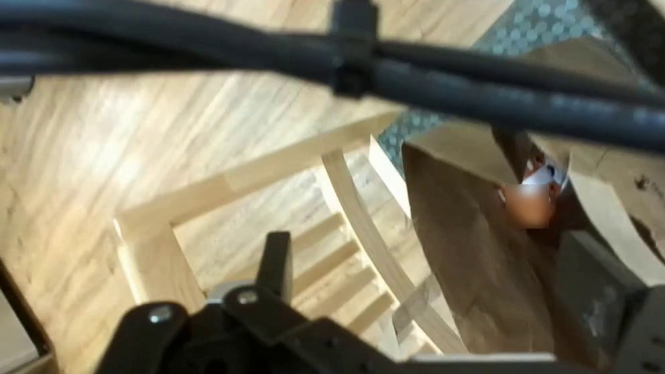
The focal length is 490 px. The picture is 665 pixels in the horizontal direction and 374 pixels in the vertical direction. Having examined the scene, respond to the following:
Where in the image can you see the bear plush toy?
(532,202)

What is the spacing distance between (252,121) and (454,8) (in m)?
0.727

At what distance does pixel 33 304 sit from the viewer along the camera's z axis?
289.0 cm

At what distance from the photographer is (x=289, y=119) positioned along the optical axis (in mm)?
1524

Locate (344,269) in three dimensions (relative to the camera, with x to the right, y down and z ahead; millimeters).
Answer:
(17, 118, 693)

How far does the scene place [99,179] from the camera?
7.128ft

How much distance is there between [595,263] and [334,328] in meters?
0.084

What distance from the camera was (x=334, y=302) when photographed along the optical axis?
2.182ft

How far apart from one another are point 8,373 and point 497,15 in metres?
3.162

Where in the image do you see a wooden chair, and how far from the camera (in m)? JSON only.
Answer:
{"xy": [366, 229], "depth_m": 0.697}

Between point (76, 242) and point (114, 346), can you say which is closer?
point (114, 346)

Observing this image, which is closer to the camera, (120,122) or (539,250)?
(539,250)

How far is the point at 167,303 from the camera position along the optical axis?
4.32 inches

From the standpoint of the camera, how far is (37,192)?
2515mm

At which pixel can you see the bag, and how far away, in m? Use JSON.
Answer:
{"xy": [472, 249], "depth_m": 0.418}

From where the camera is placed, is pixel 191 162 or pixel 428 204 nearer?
pixel 428 204

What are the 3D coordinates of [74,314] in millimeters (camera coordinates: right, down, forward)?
(-1396, 692, 2644)

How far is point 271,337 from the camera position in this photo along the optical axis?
0.320 feet

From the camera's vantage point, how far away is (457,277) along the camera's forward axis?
1.257 ft

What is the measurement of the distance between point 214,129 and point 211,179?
1.149 m
